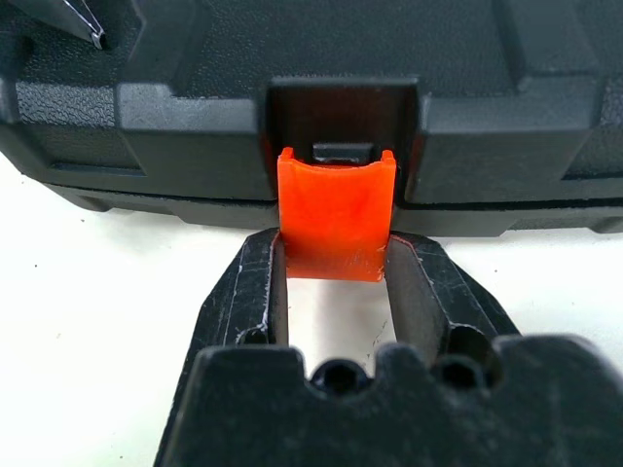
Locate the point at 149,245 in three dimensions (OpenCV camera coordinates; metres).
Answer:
(-0.056, 0.005, 0.138)

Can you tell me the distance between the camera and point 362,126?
0.310 feet

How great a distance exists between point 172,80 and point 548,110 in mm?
85

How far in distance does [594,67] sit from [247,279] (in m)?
0.09

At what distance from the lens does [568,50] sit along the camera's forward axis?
0.08 meters

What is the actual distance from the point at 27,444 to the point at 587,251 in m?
0.18

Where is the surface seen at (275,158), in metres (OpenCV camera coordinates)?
(-0.008, -0.019, 0.098)

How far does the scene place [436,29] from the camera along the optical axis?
93 millimetres

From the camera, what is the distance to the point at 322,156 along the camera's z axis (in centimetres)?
9.9

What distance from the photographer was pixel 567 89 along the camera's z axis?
8.1cm

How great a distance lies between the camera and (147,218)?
145mm

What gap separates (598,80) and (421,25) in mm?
41

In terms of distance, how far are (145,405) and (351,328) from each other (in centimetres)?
6.6

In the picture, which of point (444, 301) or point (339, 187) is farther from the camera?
point (339, 187)

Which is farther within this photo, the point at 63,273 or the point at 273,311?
the point at 63,273

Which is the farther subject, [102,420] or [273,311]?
[102,420]

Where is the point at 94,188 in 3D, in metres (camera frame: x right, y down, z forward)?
(-0.068, -0.014, 0.124)

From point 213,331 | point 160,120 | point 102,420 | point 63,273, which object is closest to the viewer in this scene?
point 213,331

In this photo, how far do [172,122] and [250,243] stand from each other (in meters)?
0.04

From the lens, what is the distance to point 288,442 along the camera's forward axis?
0.05m

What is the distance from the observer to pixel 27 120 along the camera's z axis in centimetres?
10.0

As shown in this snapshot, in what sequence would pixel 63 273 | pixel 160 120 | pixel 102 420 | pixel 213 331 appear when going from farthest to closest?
pixel 63 273, pixel 102 420, pixel 160 120, pixel 213 331

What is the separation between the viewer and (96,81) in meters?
0.10
